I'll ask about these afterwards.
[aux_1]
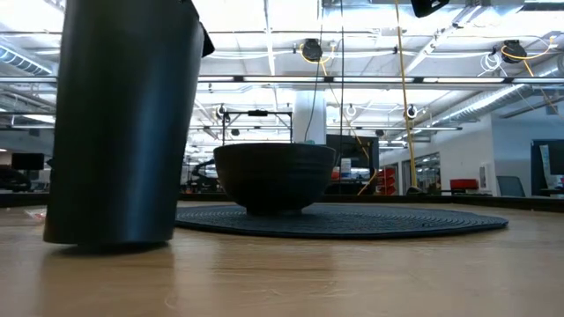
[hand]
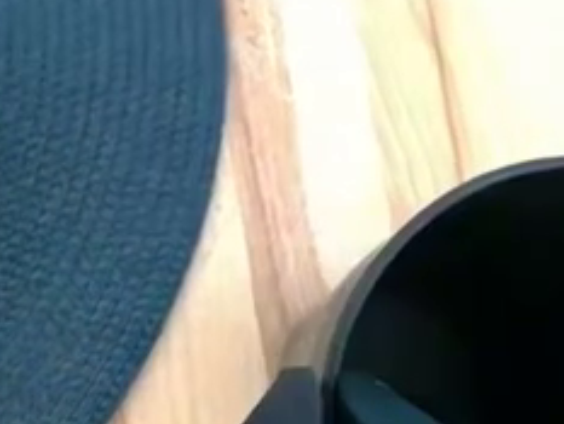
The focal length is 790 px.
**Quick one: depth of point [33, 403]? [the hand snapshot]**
About 20.7cm.

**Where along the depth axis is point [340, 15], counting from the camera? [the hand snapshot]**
About 25.1cm.

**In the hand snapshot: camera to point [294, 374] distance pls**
About 10.3cm.

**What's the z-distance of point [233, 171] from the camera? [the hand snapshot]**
About 23.4cm.

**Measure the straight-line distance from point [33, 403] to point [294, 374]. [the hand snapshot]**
About 12.9cm.

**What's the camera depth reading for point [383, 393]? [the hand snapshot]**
About 9.5cm.

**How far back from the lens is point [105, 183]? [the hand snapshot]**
About 22.2cm.

